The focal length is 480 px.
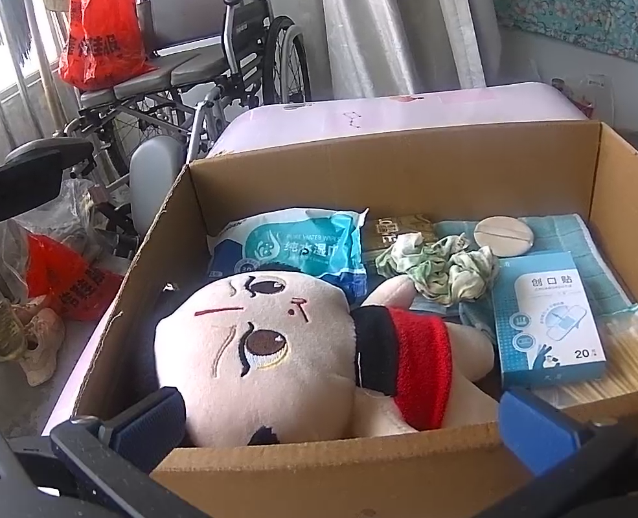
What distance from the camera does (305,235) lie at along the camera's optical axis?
1.328ft

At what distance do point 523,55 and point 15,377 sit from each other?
2.045 metres

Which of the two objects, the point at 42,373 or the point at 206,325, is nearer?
the point at 206,325

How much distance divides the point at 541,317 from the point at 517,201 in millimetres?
158

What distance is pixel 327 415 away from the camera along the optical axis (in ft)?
0.743

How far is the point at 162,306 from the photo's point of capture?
32.8 centimetres

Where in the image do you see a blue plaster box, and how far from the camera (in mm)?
(546, 320), 321 mm

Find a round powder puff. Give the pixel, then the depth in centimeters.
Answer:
(505, 232), 41.3 centimeters

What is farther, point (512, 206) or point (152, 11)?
point (152, 11)

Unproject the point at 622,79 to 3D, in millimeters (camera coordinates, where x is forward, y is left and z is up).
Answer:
(1534, -1194, 730)

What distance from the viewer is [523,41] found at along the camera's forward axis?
5.053ft

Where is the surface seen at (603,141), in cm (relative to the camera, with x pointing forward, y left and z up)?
(38.9, -26.9, 11.5)

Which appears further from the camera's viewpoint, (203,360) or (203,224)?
(203,224)

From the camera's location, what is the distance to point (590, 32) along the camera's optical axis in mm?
1444

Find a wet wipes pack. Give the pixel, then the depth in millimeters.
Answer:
[300, 248], 398 millimeters

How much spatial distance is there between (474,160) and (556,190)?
0.094 metres

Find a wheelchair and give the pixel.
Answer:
(209,51)

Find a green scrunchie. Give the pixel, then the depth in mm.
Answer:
(436, 268), 324 mm

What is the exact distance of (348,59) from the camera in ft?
3.554

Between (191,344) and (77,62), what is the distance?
179.9 centimetres

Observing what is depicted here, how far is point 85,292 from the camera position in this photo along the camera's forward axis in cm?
140.0

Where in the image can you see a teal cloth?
(565, 232)

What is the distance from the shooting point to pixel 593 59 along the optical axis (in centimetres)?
151.7
